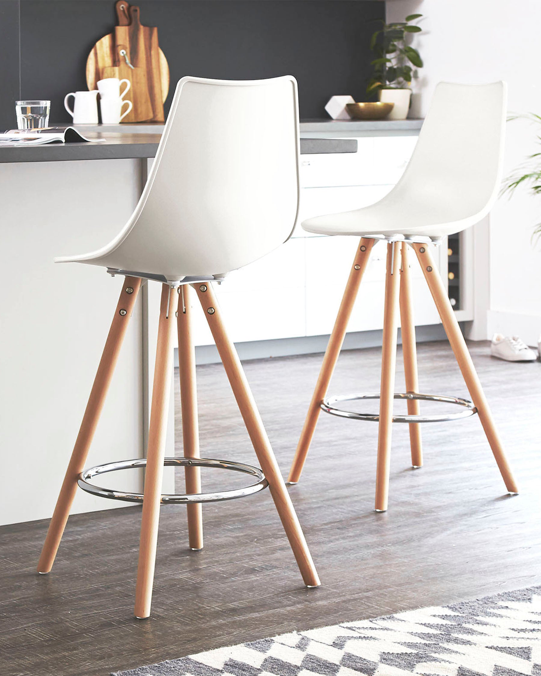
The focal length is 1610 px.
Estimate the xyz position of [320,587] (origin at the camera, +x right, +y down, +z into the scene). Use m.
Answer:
(0.11, 0.53, 3.41)

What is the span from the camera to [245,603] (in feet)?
10.7

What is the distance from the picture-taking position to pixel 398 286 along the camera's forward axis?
14.0 ft

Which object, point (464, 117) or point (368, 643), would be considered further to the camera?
point (464, 117)

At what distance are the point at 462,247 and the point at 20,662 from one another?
5.58m

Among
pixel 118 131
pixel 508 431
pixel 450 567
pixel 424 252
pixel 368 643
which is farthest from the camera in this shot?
pixel 118 131

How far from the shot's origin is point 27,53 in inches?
302

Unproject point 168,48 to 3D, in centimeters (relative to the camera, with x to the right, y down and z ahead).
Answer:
(-51, -146, 811)

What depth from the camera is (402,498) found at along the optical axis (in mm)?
4379

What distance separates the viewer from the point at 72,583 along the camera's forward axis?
3460mm

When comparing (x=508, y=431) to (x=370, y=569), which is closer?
(x=370, y=569)

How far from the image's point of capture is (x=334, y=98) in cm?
839

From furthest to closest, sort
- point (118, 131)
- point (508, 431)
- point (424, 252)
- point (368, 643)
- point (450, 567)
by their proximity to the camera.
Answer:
1. point (118, 131)
2. point (508, 431)
3. point (424, 252)
4. point (450, 567)
5. point (368, 643)

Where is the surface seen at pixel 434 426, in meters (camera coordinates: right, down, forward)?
(0.58, 0.31, 5.68)

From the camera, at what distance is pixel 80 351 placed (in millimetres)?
4077

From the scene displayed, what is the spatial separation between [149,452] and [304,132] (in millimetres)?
4539

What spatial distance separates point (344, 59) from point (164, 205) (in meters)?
6.05

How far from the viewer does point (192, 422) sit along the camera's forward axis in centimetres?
363

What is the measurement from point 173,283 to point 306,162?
4215 millimetres

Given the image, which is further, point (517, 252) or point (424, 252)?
point (517, 252)

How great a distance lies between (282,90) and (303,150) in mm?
667

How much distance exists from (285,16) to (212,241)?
571 cm

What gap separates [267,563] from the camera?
3643 mm
